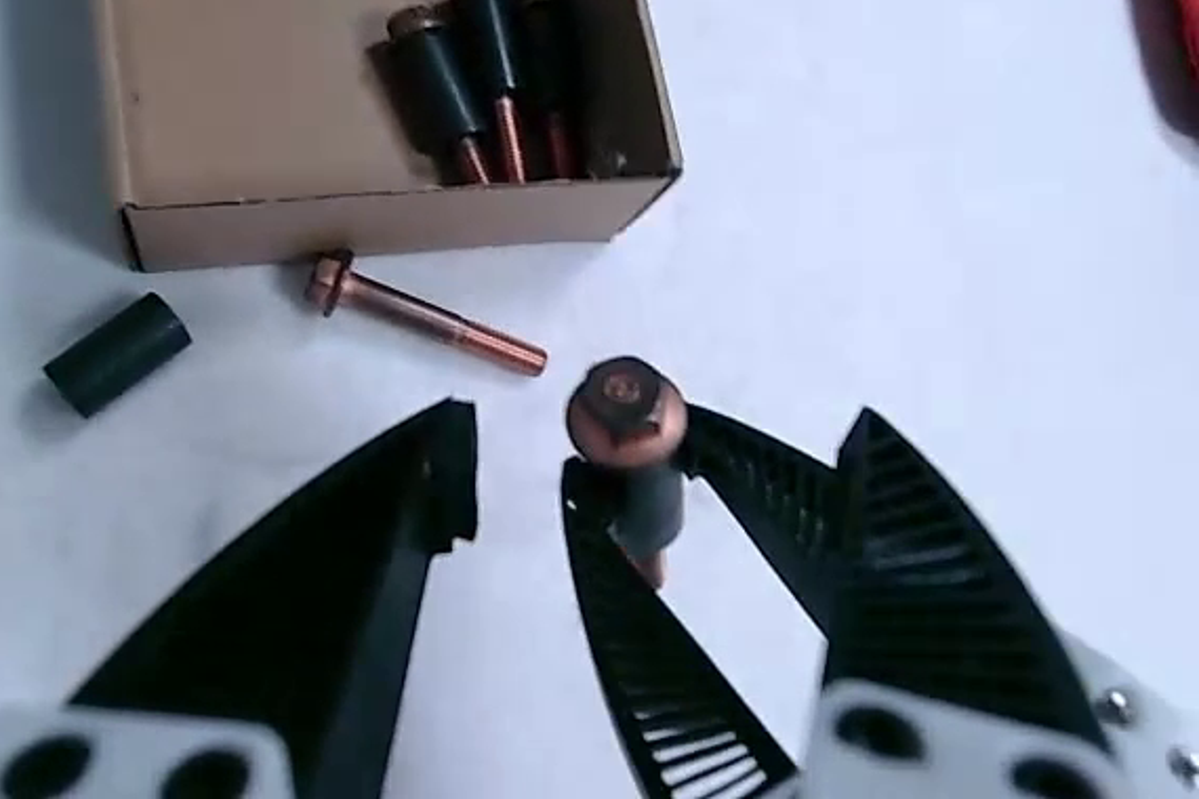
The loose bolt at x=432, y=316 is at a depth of 29.3 cm.
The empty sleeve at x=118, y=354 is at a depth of 25.6 cm.
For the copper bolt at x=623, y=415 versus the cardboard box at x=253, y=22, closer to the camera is the copper bolt.
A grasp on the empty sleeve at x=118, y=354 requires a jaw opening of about 1.9 cm.
